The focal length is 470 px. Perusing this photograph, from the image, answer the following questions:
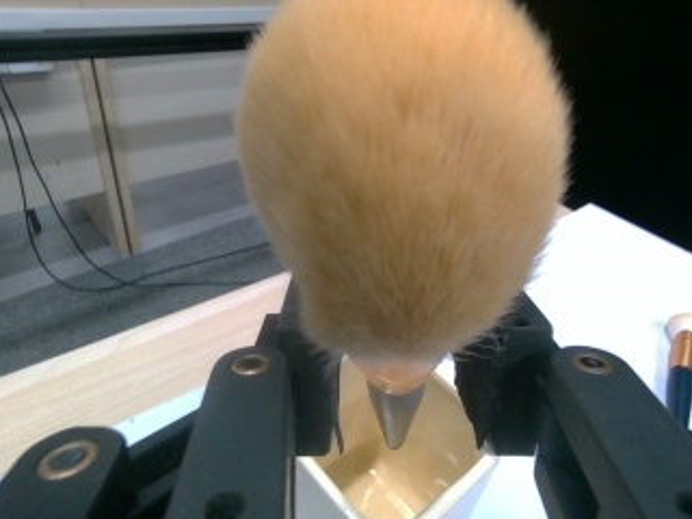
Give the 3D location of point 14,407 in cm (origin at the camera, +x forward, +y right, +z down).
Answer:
(32.2, -22.8, 10.2)

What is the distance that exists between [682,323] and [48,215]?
1.740m

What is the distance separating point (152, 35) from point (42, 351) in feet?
2.626

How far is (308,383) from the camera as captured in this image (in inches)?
3.07

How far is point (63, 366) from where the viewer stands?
1.159 feet

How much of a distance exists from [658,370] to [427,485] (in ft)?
0.841

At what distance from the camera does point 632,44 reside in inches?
37.97

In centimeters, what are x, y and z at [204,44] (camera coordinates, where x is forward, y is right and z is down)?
(89.2, -26.9, -41.0)

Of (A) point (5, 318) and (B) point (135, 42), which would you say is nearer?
(B) point (135, 42)

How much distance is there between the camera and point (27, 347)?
3.762 ft

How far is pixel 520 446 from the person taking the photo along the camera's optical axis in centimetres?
8.3

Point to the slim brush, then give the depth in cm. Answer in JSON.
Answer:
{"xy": [682, 357], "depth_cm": 38.2}

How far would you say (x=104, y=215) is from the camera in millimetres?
1409

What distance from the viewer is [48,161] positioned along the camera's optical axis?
1.159 metres

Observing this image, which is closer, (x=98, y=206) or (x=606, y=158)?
(x=606, y=158)

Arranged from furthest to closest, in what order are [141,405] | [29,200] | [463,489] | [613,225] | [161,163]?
1. [161,163]
2. [29,200]
3. [613,225]
4. [141,405]
5. [463,489]

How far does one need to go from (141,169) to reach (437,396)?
1327 millimetres

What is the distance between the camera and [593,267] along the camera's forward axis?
506mm
